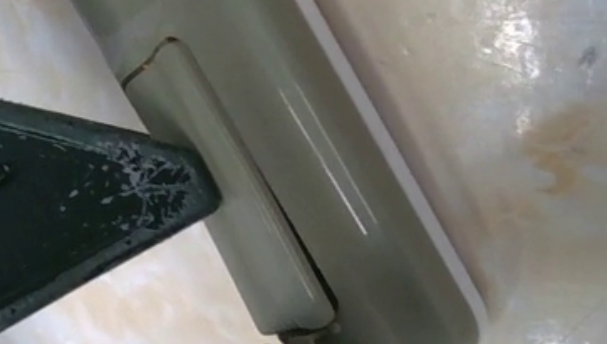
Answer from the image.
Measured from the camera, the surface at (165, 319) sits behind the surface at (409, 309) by 10.1 cm.
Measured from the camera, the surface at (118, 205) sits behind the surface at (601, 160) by 2.1 cm.
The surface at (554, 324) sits 12.7 cm from the camera.
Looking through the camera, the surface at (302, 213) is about 12.6 cm away.
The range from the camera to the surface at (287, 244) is 12.9 cm.
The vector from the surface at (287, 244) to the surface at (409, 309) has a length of 2.4 cm.
